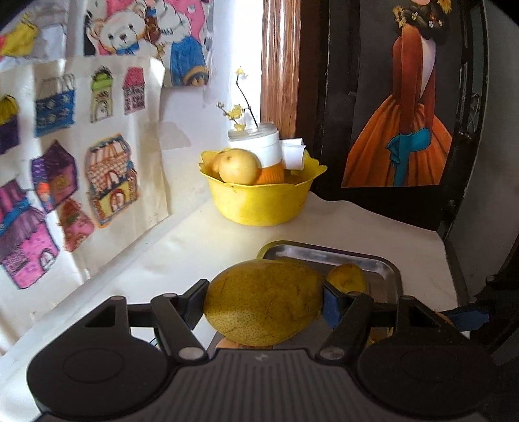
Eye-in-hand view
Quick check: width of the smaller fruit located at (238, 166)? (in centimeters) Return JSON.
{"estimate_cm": 5.7}
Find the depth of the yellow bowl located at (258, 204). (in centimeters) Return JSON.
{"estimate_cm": 35.5}
